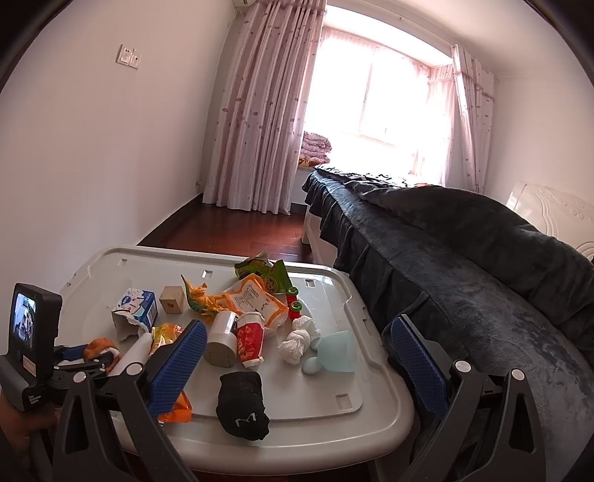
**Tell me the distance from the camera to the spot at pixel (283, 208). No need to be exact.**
around 2071 mm

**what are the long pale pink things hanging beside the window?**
curtains

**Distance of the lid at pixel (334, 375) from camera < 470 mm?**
yes

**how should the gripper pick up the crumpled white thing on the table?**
close the jaws gently around its middle and lift it straight up.

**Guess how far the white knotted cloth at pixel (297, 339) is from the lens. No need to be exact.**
around 315 mm

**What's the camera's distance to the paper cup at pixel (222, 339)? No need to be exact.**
around 270 mm

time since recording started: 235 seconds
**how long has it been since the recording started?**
it's been 235 seconds since the recording started.

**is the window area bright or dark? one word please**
bright

